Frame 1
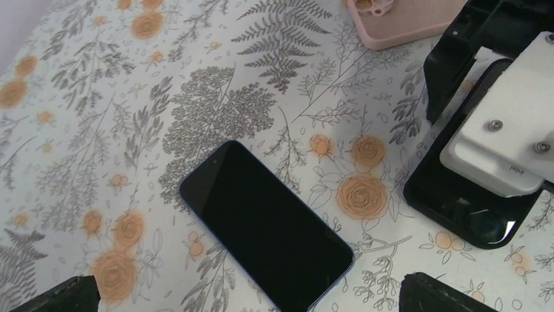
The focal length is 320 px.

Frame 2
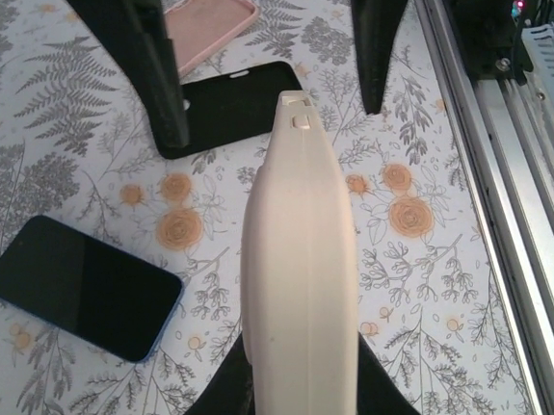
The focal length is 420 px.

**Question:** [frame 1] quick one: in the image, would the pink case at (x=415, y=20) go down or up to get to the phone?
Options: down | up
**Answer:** down

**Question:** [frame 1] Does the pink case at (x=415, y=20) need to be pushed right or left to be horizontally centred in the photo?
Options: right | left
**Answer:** left

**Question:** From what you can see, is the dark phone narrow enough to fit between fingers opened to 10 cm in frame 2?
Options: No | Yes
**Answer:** Yes

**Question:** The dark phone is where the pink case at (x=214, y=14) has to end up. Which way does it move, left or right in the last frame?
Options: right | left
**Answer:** left

